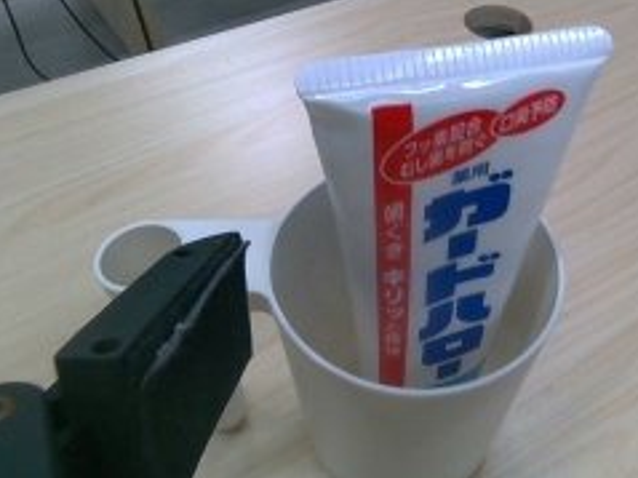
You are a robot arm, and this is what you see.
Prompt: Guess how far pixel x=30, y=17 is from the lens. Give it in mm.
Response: The depth is 1414 millimeters.

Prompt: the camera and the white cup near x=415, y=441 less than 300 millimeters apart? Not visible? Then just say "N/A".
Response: Yes

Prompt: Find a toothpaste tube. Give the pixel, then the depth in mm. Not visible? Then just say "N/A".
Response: x=452, y=212, 122 millimeters

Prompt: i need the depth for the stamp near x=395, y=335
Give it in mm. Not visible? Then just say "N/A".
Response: N/A

